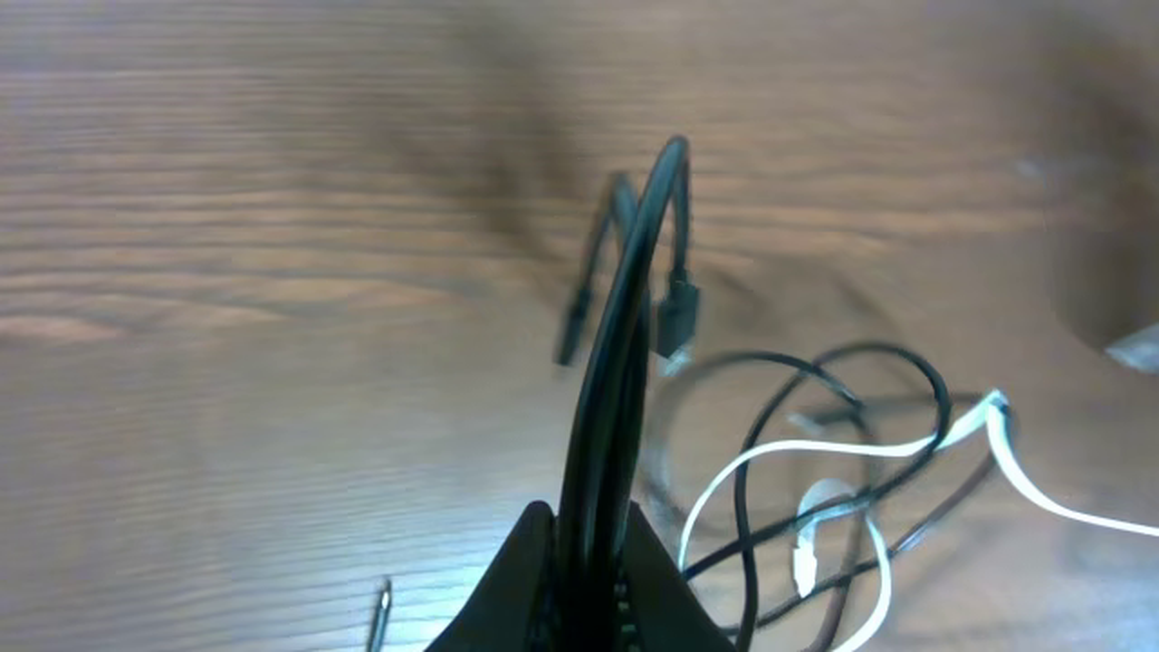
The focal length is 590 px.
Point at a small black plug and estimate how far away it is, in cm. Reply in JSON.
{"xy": [678, 308], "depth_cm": 34.3}
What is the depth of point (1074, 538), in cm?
37.1
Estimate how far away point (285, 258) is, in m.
0.308
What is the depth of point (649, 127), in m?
0.355
